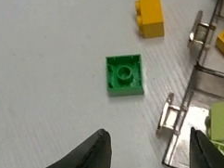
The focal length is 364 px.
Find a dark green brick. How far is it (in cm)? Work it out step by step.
Position in the image: (123, 74)
Endpoints: (122, 55), (125, 95)
Size in the image = sqrt((125 - 122)^2 + (95 - 55)^2) = 40 px
Physical size ≈ 3.7 cm
Distance from the camera = focal length * physical size / size in the image = 364 * 3.7 / 40 = 33.7 cm
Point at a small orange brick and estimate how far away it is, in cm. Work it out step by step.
Position in the image: (150, 15)
Endpoints: (136, 16), (162, 13)
Size in the image = sqrt((162 - 136)^2 + (16 - 13)^2) = 26 px
Physical size ≈ 2.5 cm
Distance from the camera = focal length * physical size / size in the image = 364 * 2.5 / 26 = 35.0 cm
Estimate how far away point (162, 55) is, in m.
0.352
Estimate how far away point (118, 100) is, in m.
0.341
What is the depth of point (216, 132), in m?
0.300
